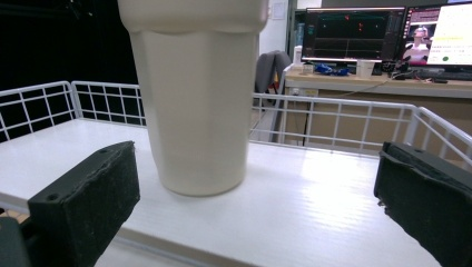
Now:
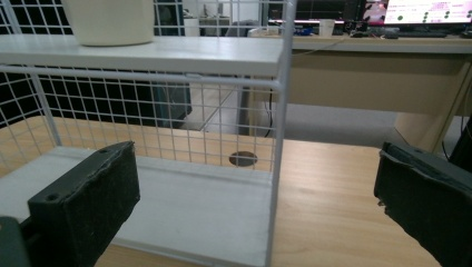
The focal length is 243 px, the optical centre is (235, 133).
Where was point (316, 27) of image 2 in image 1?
[352, 65]
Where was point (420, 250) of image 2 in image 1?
out of view
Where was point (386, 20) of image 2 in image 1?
[430, 60]
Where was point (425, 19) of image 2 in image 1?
out of view
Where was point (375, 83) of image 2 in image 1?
[420, 128]
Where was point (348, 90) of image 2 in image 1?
[389, 134]
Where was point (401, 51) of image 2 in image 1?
[451, 96]
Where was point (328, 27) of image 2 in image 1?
[368, 68]
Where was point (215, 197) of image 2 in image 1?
out of view
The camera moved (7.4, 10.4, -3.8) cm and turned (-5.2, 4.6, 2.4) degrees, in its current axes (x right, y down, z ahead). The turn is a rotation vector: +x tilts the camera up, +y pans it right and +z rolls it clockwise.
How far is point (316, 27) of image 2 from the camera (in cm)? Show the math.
Match in image 1: (352, 65)
Lens distortion: small
Without the rotation = (352, 65) rotated by (5.2, -4.6, -2.4) degrees = (329, 39)
Shift in x = 329 - 316 = 13 px
Pixels from centre = 329 - 235 = 94 px
Depth = (focal length * move right - pixels from centre * move ahead) / shift = (243 * 7.4 - 94 * (-3.8)) / 13 = (1798.2 - (-357.2)) / 13 = 2155.4 / 13 = 165.8 cm
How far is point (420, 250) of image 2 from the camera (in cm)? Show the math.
Match in image 1: out of view, so can't triangulate
Estimated depth ~ 25.4 cm
